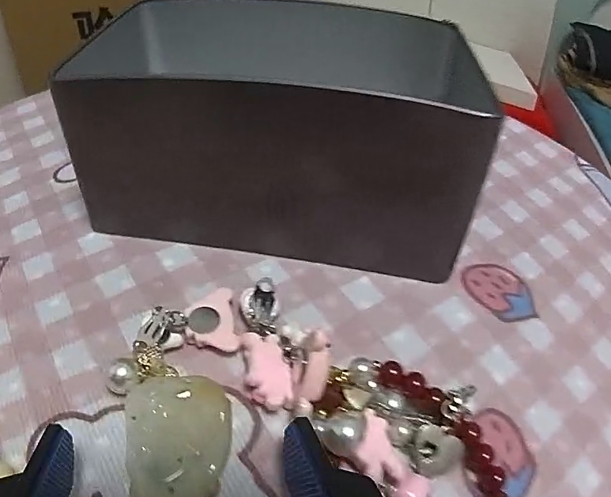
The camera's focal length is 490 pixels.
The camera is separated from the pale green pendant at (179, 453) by 0.116 meters.
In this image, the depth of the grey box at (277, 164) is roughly 0.152 meters.
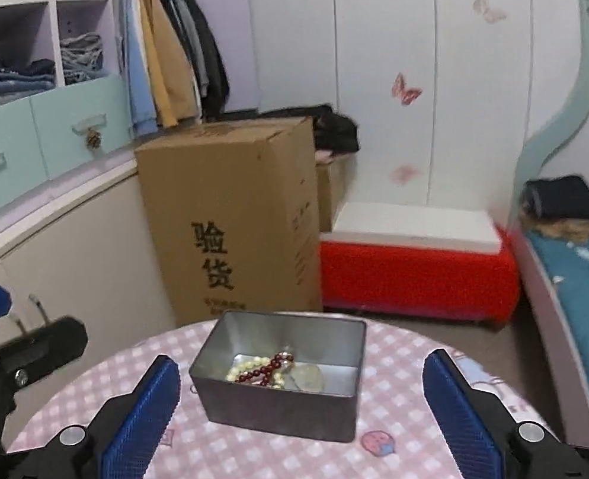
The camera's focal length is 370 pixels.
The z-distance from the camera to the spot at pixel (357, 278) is 1.377 meters.
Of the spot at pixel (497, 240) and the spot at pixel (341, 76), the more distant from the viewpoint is the spot at pixel (341, 76).
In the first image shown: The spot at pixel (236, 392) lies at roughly 0.139 meters from the camera.
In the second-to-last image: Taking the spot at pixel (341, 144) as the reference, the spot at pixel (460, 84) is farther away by 0.040 meters.
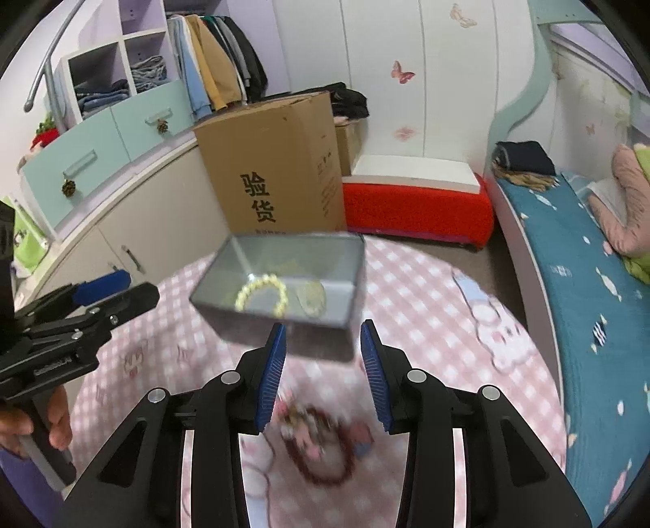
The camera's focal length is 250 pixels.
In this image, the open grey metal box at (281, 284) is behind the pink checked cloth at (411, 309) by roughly 0.041 meters.
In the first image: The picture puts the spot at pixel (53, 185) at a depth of 0.204 meters.
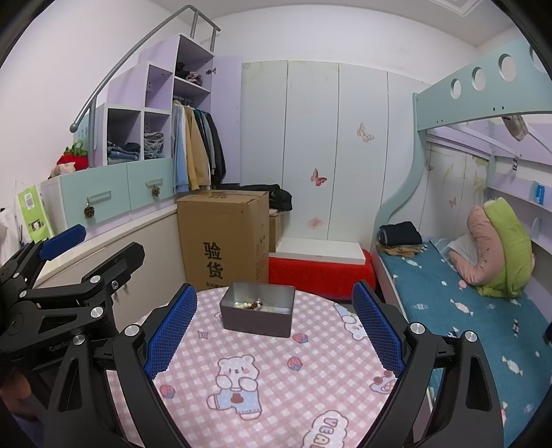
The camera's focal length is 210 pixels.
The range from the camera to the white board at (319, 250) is 1.548 meters.
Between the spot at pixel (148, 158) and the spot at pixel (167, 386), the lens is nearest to the spot at pixel (167, 386).
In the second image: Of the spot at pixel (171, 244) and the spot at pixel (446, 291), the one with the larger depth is the spot at pixel (446, 291).
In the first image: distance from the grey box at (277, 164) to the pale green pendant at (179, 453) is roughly 0.090 meters
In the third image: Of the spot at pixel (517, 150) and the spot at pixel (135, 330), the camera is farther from the spot at pixel (517, 150).
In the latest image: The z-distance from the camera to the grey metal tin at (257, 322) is 0.392 meters.
